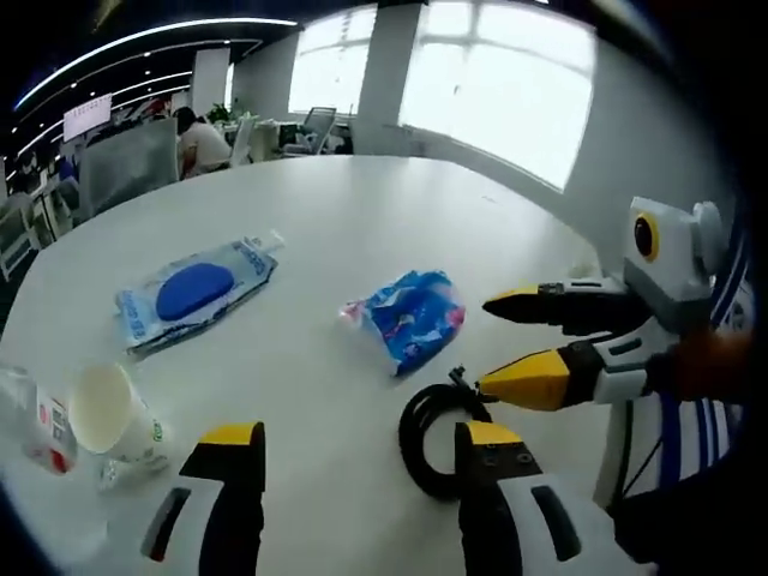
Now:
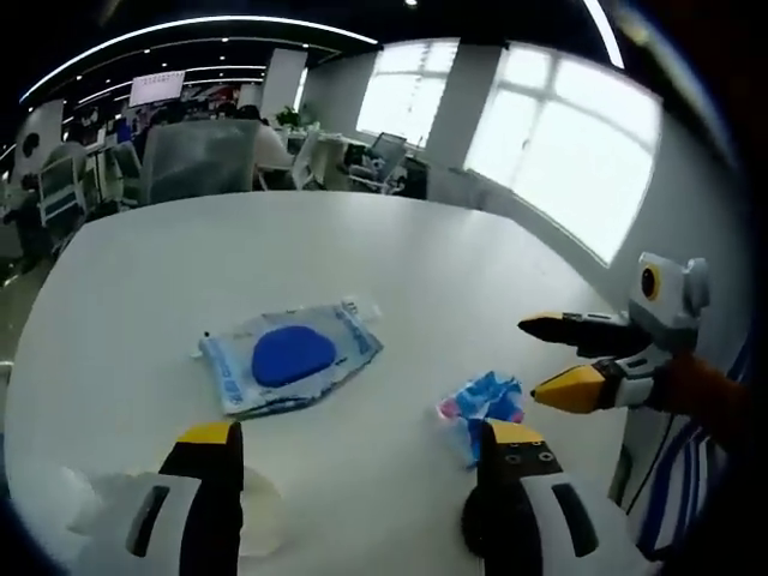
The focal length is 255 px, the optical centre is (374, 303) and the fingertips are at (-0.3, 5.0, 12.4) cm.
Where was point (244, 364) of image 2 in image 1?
[151, 306]
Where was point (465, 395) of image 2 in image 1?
[375, 295]
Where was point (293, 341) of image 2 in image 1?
[194, 278]
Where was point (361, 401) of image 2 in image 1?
[258, 317]
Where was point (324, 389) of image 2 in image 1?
[217, 311]
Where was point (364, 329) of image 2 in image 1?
[261, 253]
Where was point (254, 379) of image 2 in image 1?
[158, 316]
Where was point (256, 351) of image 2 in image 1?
[160, 292]
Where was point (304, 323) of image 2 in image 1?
[204, 260]
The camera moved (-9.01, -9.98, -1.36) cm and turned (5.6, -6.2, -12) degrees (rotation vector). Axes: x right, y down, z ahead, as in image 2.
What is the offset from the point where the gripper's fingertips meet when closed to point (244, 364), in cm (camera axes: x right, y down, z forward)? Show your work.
Match in image 1: (151, 306)
Lens distortion: too large to triangulate
Estimated depth ~ 26.5 cm
Right of the camera ~ -15.3 cm
Down from the camera ~ 7.1 cm
From the fingertips = (right, down, depth) - fingertips = (-15.3, 7.1, 26.5) - (-0.3, 5.0, 12.4) = (-15.0, 2.1, 14.1) cm
Between the fingers? no
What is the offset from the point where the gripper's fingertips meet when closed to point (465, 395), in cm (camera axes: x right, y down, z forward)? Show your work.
Match in image 1: (375, 295)
Lens distortion: too large to triangulate
Estimated depth ~ 31.0 cm
Right of the camera ~ 12.1 cm
Down from the camera ~ 12.2 cm
From the fingertips = (right, down, depth) - fingertips = (12.1, 12.2, 31.0) - (-0.3, 5.0, 12.4) = (12.4, 7.2, 18.6) cm
Between the fingers? no
